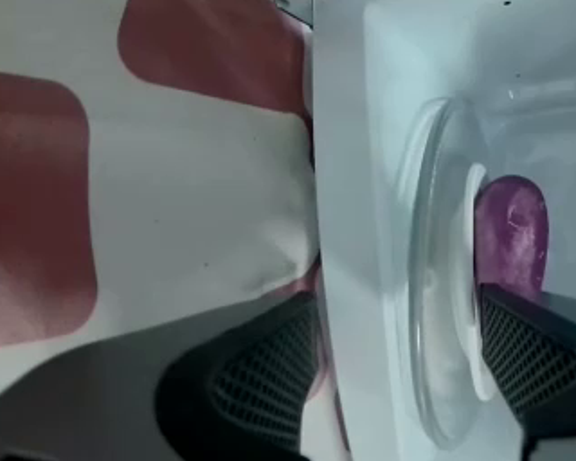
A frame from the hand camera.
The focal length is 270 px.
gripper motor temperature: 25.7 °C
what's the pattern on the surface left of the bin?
It has rounded dark red patches on a white background.

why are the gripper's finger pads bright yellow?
They aren't yellow, the finger pads are black with a mesh texture.

Work out how far the eggplant at [510, 238] is from the camera's viewpoint. Answer in a sentence.
The camera sees the eggplant at [510, 238] at a depth of 114 millimetres.

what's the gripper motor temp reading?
The gripper motor temperature reads 25.7 °C.

Give the depth of the point at [517, 206] relative to the camera. Answer in a sentence.
The camera's distance to the point at [517, 206] comes out to 110 millimetres.

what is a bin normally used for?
Holding or storing things.

